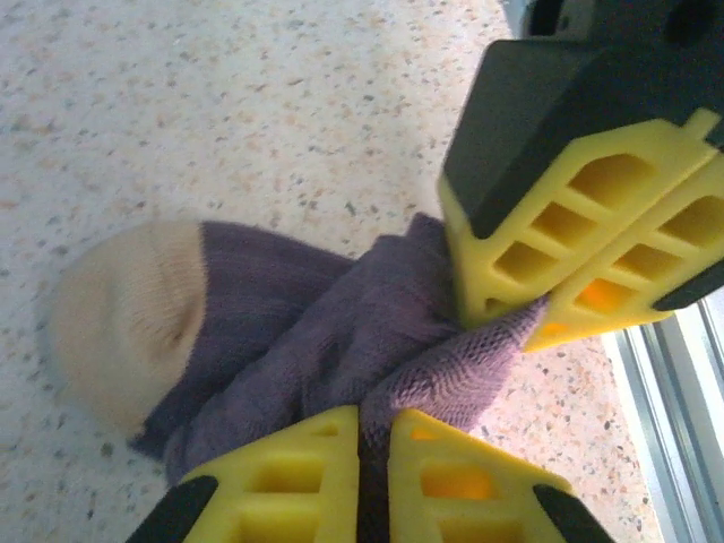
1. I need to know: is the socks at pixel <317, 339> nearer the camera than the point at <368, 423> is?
No
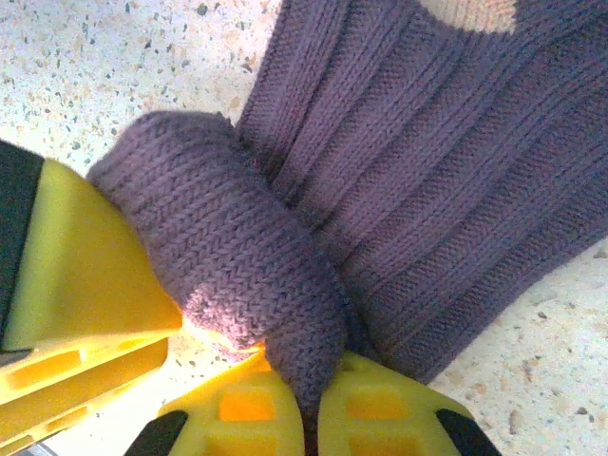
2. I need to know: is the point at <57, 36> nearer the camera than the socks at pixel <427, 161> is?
No
